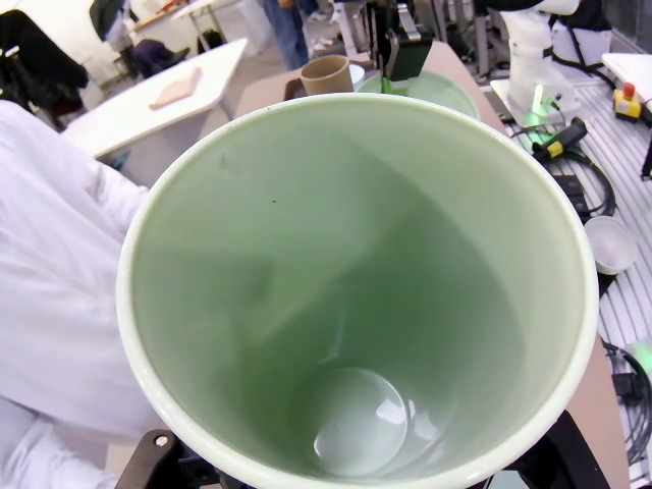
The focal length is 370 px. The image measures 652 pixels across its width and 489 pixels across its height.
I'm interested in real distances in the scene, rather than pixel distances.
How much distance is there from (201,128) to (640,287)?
323.4cm

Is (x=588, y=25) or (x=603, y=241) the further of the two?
(x=588, y=25)

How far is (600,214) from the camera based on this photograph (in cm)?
59.5

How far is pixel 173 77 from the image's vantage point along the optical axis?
55.05 inches

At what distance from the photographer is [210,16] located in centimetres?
347.4

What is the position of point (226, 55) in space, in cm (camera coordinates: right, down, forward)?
(-41.2, -80.9, 136.2)

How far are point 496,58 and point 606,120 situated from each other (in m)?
2.034

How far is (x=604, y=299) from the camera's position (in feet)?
1.671

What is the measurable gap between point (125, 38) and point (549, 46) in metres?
5.358

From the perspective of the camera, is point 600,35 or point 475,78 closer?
point 600,35

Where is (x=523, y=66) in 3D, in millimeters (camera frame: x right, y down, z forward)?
(484, -449, 742)

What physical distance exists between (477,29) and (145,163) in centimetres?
287.2

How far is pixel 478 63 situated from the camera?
2.173m

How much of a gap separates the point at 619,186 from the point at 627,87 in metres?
0.329

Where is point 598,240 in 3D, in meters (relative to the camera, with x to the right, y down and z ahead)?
(0.475, -0.016, 0.524)

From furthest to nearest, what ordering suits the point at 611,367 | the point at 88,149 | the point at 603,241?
the point at 88,149
the point at 603,241
the point at 611,367

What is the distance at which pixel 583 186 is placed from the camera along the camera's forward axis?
65.7 cm

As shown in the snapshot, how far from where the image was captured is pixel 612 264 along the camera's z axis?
49.4cm

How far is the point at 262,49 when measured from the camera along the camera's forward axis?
12.373 ft

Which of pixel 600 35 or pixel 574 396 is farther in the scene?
pixel 600 35

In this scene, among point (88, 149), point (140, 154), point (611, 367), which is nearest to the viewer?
point (611, 367)

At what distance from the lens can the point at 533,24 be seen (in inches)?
25.82

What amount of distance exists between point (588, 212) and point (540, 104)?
13.85 inches
